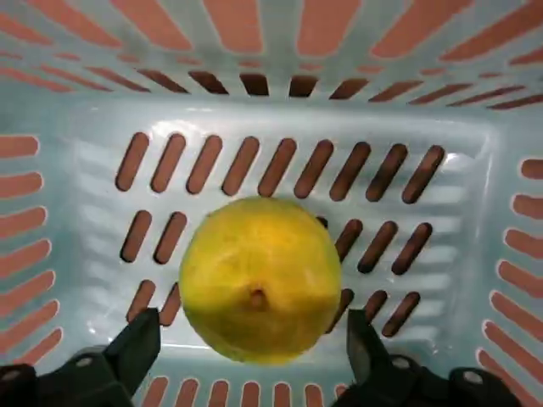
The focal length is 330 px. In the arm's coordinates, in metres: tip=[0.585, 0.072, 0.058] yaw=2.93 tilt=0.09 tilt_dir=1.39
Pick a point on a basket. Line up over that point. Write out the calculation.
Basket: pixel (385, 114)
Going straight down, the gripper lands at: (255, 314)
Offset right in the picture ≈ 0.073 m
Offset up in the picture ≈ 0.094 m
Picture right, in the arm's axes = (cos(yaw), sin(yaw)) = (cos(2.93), sin(2.93)) = (-0.978, 0.210)
Picture up, in the arm's axes = (-sin(yaw), cos(yaw)) = (-0.210, -0.978)
Move = offset right * picture right + offset up * picture up = 0.073 * (-0.978, 0.210) + 0.094 * (-0.210, -0.978) = (-0.091, -0.077) m
New position = tip + move = (0.585, 0.072) + (-0.091, -0.077) = (0.494, -0.005) m
Length of the move = sqrt((-0.091)^2 + (-0.077)^2) = 0.119 m
Lined up before moving (within 0.02 m)? 0.119 >= 0.02, so no
